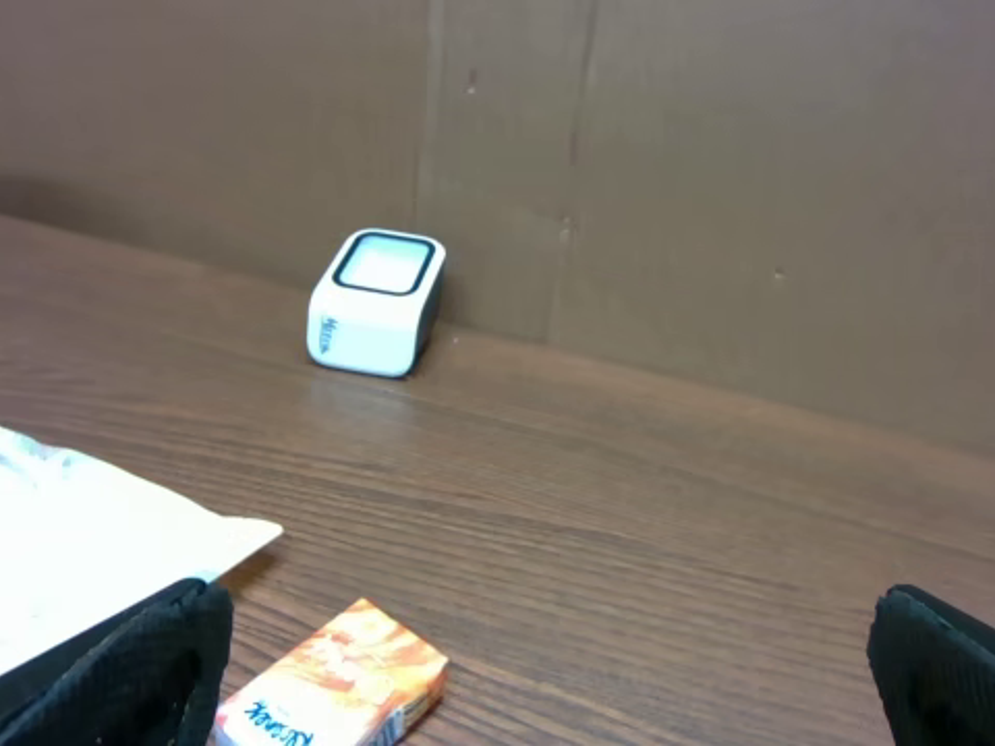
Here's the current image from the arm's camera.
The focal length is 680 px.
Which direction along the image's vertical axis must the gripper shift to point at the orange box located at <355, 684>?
Down.
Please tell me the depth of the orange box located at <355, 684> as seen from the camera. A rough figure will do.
Approx. 26 cm.
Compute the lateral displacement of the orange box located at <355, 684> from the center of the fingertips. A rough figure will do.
Left: 8 cm.
